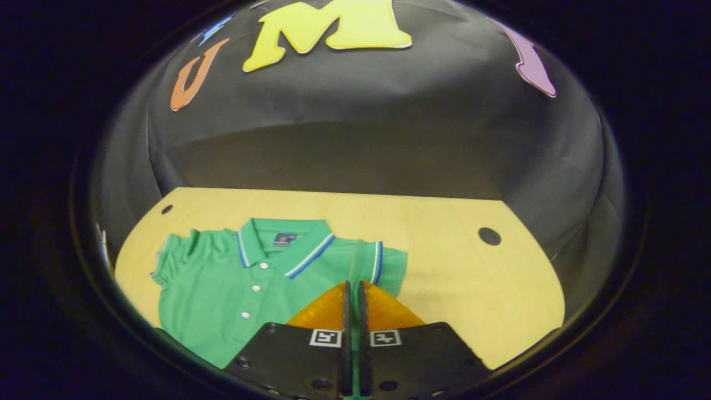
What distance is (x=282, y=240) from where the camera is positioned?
26.2 centimetres

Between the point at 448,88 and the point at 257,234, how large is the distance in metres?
0.41

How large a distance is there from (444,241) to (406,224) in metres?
0.08

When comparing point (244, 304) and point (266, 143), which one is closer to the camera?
point (244, 304)

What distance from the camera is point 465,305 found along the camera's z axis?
16.7 centimetres

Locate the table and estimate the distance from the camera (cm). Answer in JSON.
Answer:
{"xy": [444, 266], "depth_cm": 22.7}

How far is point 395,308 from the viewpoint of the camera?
0.09 m

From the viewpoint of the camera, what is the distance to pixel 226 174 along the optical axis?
0.38 meters

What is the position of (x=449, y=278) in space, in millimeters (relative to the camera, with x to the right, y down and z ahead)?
(132, 119, 207)

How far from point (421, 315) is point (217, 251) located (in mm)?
324

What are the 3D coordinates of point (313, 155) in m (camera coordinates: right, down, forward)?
(-0.086, -0.108, 0.328)

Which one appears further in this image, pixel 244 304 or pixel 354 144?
pixel 354 144

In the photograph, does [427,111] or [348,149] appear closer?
[427,111]

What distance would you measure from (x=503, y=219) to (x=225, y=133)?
2.243 ft

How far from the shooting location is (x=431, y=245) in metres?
0.27

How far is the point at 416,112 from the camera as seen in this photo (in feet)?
0.79

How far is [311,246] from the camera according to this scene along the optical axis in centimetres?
25.5

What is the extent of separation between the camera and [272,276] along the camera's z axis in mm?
203

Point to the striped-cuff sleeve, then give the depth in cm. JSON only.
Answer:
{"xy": [388, 266], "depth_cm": 22.9}
